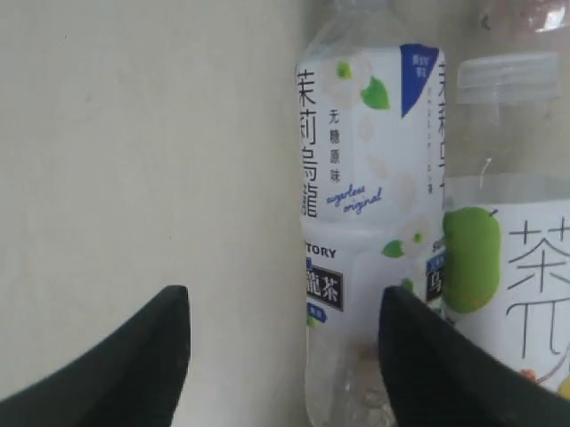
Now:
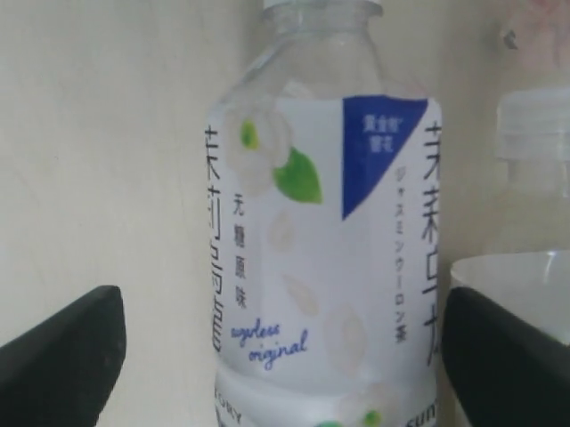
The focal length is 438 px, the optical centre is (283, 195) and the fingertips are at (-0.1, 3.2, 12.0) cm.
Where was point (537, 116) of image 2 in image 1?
[483, 75]
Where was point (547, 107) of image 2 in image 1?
[489, 68]
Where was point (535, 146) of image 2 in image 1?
[481, 94]
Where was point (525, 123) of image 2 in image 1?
[475, 80]
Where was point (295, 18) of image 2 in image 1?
[349, 0]
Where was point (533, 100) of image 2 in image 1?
[481, 64]
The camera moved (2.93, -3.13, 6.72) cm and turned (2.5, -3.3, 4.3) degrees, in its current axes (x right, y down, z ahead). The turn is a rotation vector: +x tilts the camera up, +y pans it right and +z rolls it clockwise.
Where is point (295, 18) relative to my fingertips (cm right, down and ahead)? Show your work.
Same point in image 1: (349, 0)
Lens distortion: small
With the camera's turn undone = (349, 0) rotated by (-2.5, 3.3, -4.3) degrees = (360, 16)
Disparity in x = 360 - 295 = 65 px
Pixels from centre = 360 - 283 = 77 px
Depth = (focal length × move right - pixels from centre × move ahead) / disparity = (438 × 2.93 - 77 × 6.72) / 65 = (1283.34 - 517.44) / 65 = 765.9 / 65 = 11.8 cm
Right of the camera = (x - centre x) × depth / focal length = (295 - 283) × 11.8 / 438 = 0.3 cm
Down from the camera = (y - centre y) × depth / focal length = (18 - 195) × 11.8 / 438 = -4.8 cm
Offset = (right, down, depth) - fingertips = (0.3, -4.8, 11.8) - (-0.1, 3.2, 12.0) = (0.4, -8.0, -0.2) cm
Would closing now pinch that exact spot? no
